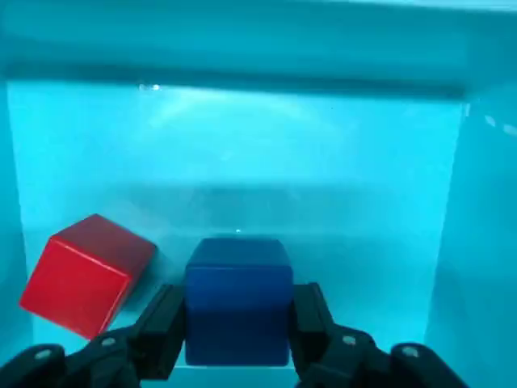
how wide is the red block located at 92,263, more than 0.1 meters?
nope
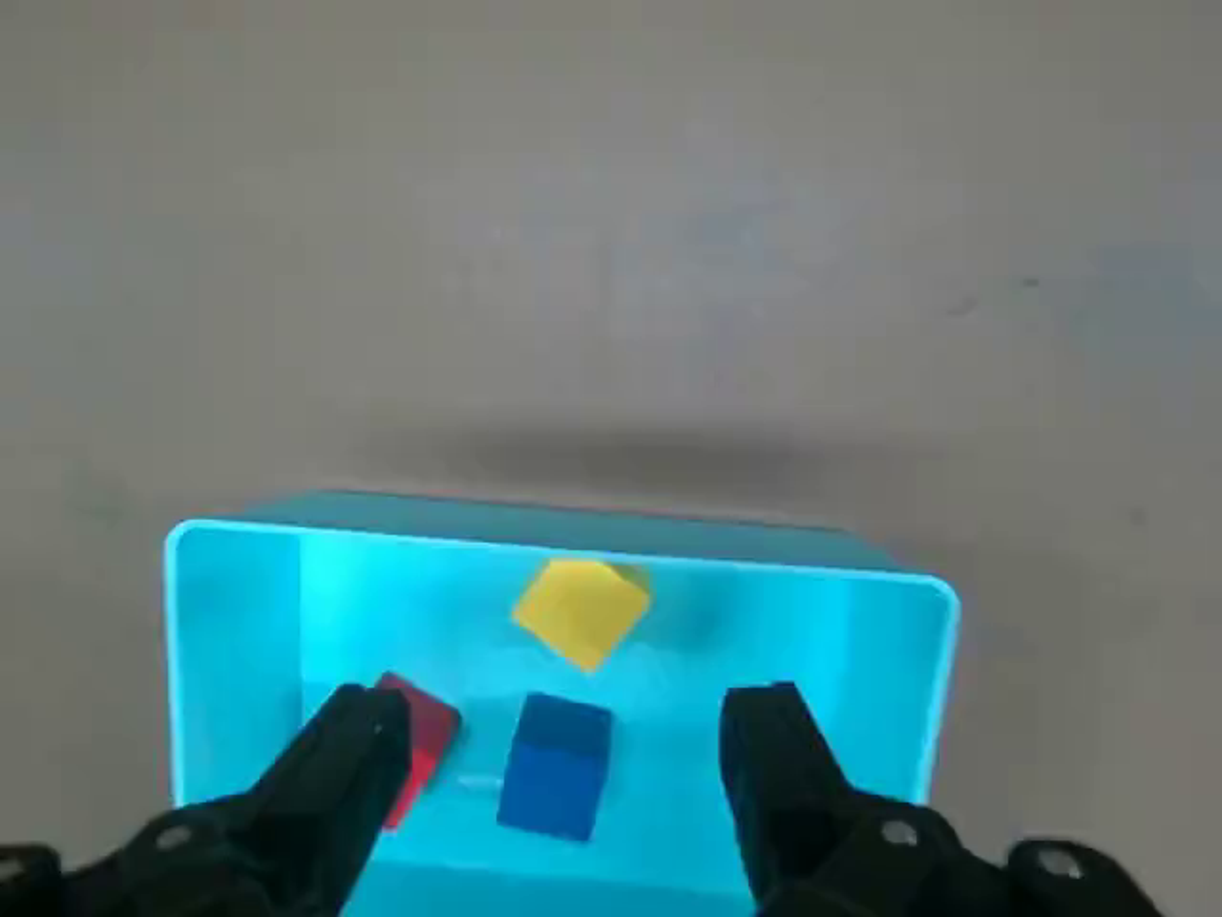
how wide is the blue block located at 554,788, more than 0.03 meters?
yep
